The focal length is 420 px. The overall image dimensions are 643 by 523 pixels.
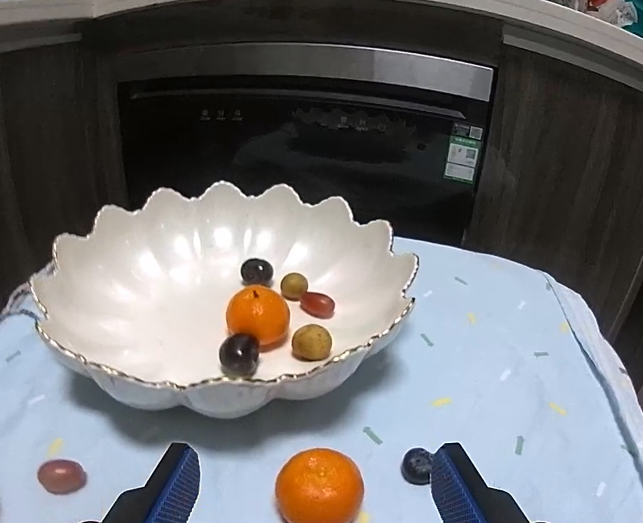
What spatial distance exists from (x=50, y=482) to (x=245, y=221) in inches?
11.76

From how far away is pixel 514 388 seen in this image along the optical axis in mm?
277

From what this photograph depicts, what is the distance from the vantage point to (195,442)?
0.733 ft

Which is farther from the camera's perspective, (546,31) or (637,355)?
(637,355)

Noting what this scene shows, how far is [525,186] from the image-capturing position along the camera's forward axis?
561 mm

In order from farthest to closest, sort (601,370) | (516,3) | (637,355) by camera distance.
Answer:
(637,355) → (516,3) → (601,370)

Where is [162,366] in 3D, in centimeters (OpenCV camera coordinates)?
(-11.1, 7.0, 27.1)

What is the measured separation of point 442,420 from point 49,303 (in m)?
0.280

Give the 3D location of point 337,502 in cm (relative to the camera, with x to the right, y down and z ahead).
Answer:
(0.8, 11.0, 17.0)

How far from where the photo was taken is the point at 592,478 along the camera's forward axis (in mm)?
200

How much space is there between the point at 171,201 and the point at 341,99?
0.299 m

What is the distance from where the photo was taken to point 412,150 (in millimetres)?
581

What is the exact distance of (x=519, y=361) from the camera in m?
0.305

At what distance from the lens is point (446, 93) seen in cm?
53.3

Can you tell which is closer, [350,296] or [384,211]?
[350,296]

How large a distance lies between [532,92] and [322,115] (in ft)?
0.985

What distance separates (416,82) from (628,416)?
473mm

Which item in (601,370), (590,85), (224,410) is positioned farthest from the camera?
(590,85)

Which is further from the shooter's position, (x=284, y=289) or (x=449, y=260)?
(x=449, y=260)

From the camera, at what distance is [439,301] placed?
0.377 meters

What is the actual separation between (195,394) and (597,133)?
608 mm

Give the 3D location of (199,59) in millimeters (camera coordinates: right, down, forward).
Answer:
(-181, -319, 576)

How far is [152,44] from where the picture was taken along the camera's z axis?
0.575 m
